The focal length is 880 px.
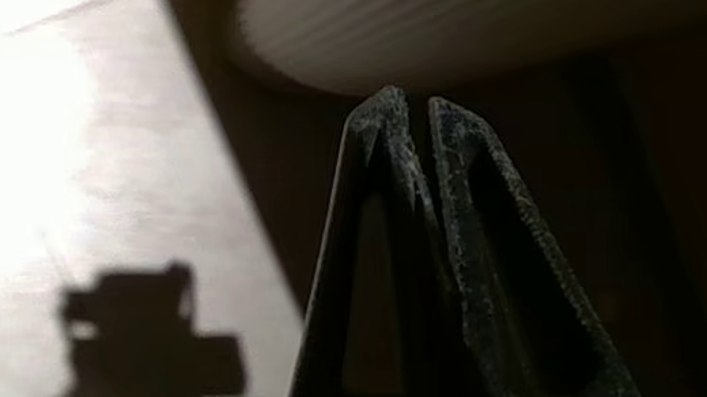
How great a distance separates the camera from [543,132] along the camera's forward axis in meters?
0.95

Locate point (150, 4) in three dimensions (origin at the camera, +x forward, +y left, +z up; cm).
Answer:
(78.9, 18.7, 17.8)

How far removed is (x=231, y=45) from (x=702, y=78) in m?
0.47

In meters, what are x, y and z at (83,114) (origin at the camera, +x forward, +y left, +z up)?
(0.765, 0.239, 0.075)

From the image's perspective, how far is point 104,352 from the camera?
77.0cm

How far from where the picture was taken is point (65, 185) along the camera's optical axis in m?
0.76

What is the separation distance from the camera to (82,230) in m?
0.76

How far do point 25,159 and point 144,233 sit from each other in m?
0.12

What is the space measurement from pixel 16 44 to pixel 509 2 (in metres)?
0.47

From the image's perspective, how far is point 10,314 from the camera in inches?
29.16

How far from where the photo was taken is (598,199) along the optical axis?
967mm

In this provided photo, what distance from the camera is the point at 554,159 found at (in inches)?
37.47

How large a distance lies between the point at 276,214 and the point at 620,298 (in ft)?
1.29

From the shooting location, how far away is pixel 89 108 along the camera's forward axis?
30.21 inches

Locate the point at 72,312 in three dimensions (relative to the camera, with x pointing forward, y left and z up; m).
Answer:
(0.760, 0.244, -0.097)

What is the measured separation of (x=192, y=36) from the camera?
2.638 ft

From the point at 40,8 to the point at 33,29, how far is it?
1.9 centimetres
